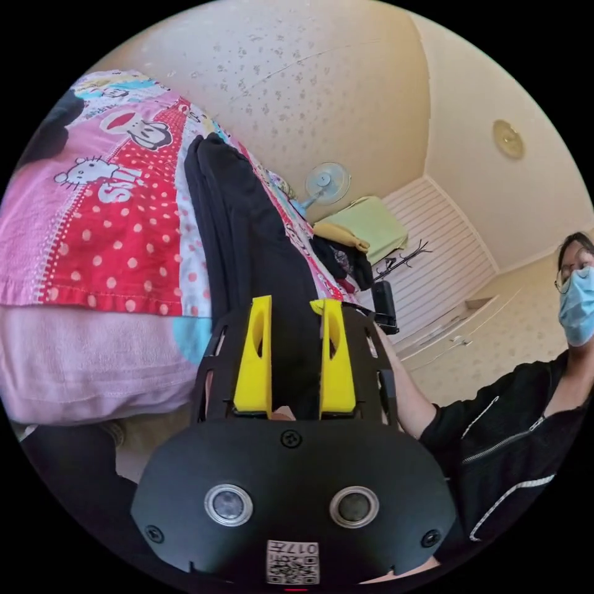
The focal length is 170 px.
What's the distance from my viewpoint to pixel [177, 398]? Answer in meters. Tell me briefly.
The depth of pixel [177, 398] is 0.109 m.
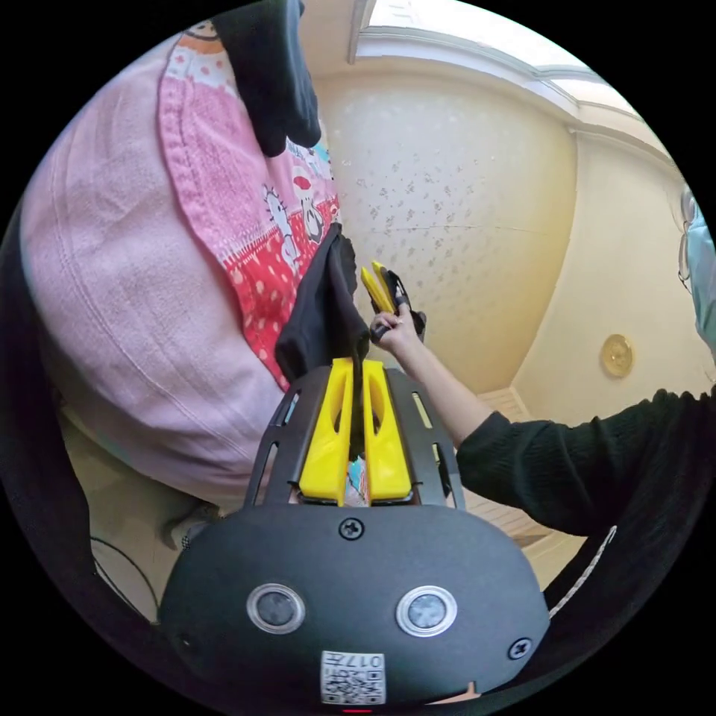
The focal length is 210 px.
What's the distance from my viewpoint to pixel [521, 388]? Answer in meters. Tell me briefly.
The depth of pixel [521, 388] is 2.135 m.
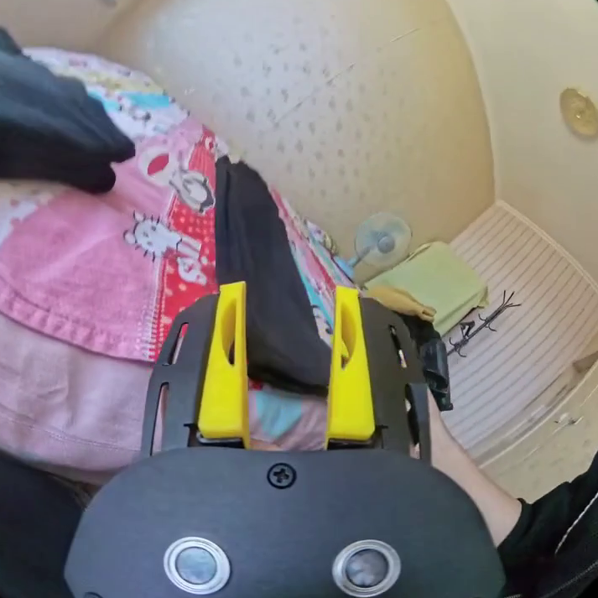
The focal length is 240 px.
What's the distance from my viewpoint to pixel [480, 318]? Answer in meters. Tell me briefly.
The depth of pixel [480, 318] is 1.720 m.
